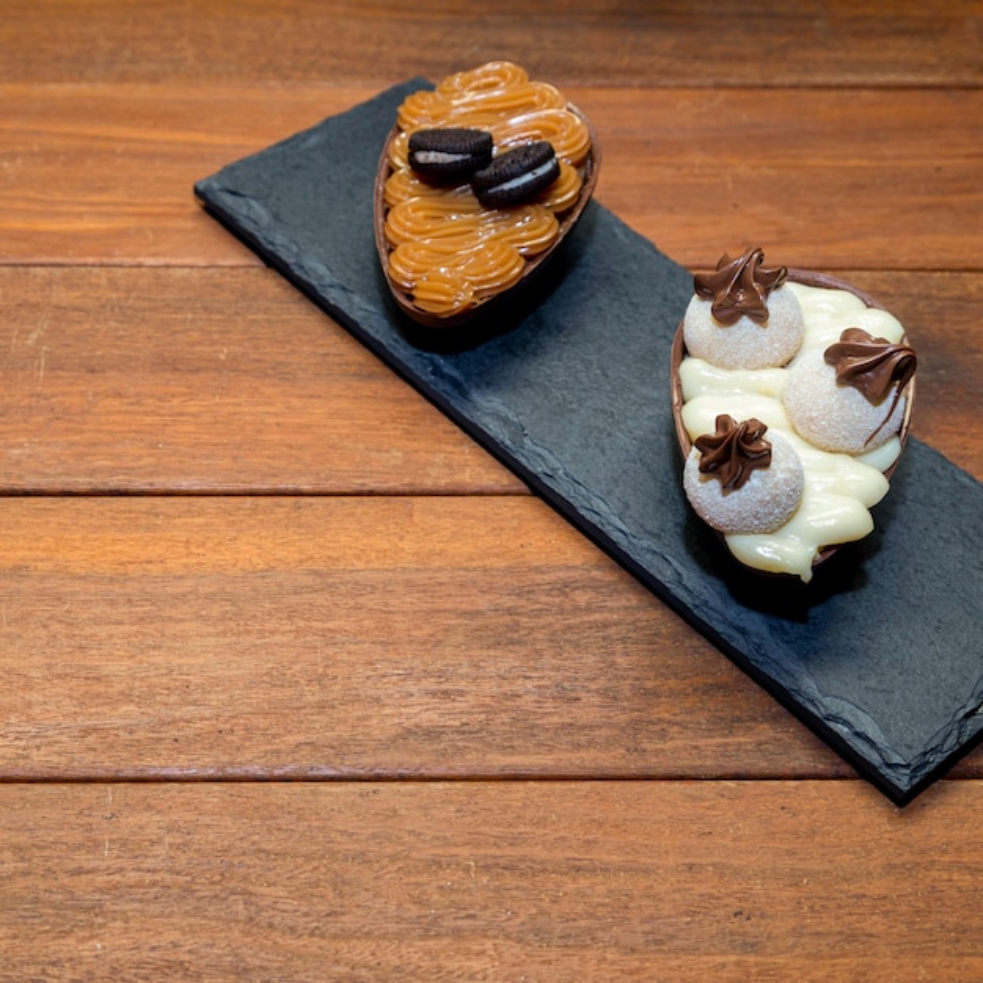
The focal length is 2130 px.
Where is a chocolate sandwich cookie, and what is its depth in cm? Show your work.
Pixel: (515, 175)
Opposite edges: (476, 195), (555, 154)
Apparent span = √((555 - 476)² + (195 - 154)²) = 89 px
Real span ≈ 2.7 cm
Depth = focal length · real span / apparent span = 2130 · 2.7 / 89 = 64.6 cm
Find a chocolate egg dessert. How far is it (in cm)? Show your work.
Pixel: (789, 409)
Opposite edges: (779, 267), (801, 578)
Apparent span = √((801 - 779)² + (578 - 267)²) = 312 px
Real span ≈ 8.6 cm
Depth = focal length · real span / apparent span = 2130 · 8.6 / 312 = 58.7 cm
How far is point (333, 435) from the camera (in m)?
0.66
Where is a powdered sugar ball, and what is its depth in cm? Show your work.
Pixel: (836, 409)
Opposite edges: (787, 380), (889, 438)
Apparent span = √((889 - 787)² + (438 - 380)²) = 117 px
Real span ≈ 3.2 cm
Depth = focal length · real span / apparent span = 2130 · 3.2 / 117 = 58.3 cm
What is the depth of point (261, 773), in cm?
57.9
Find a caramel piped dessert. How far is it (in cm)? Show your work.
Pixel: (451, 215)
Opposite edges: (410, 313), (542, 84)
Apparent span = √((542 - 410)² + (313 - 84)²) = 264 px
Real span ≈ 8.3 cm
Depth = focal length · real span / apparent span = 2130 · 8.3 / 264 = 67.0 cm
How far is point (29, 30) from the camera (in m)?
0.81
